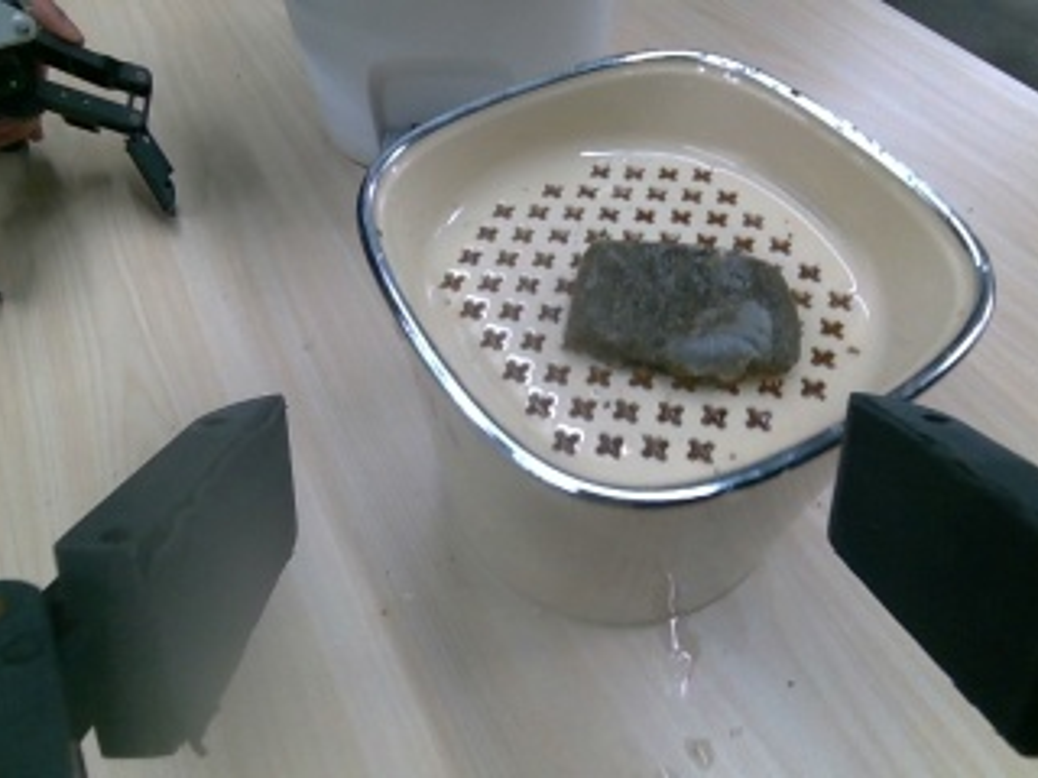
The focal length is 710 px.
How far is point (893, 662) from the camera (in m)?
0.241
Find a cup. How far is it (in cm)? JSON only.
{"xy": [403, 56], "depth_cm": 32.9}
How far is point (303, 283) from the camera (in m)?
0.351
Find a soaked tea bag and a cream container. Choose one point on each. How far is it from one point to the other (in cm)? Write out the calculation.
Soaked tea bag: pixel (682, 309), depth ≈ 19.0 cm
Cream container: pixel (582, 426), depth ≈ 17.9 cm
Difference in the image plane ≈ 4.2 cm
Depth difference = 19.0 − 17.9 = 1.1 cm
Distance = √(difference in the image plane² + depth difference²) = √(4.2² + 1.1²) = 4.3 cm
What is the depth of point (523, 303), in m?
0.203
